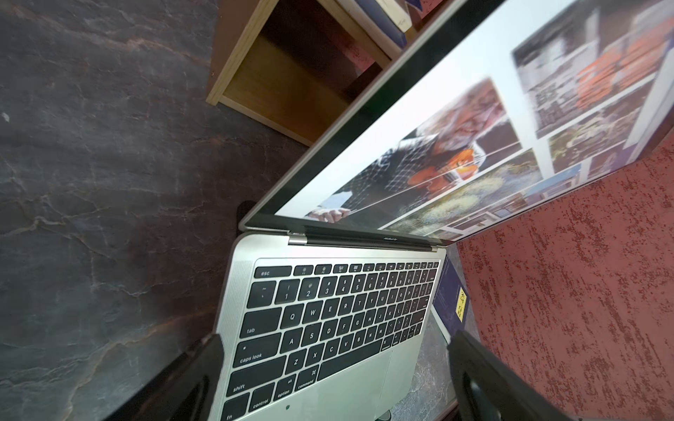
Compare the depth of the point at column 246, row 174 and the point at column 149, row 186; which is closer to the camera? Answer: point at column 149, row 186
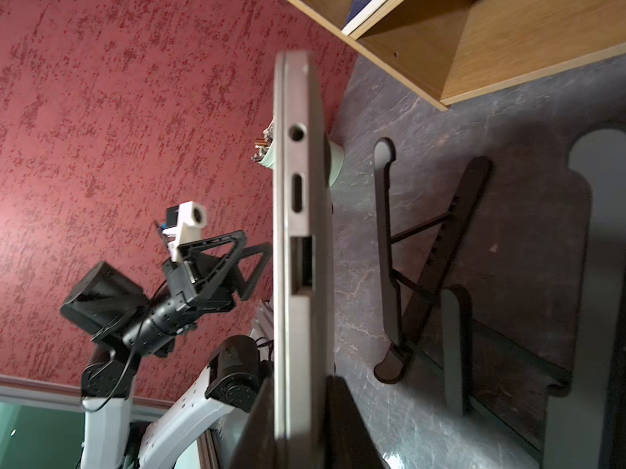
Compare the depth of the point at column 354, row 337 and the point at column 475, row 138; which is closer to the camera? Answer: point at column 475, row 138
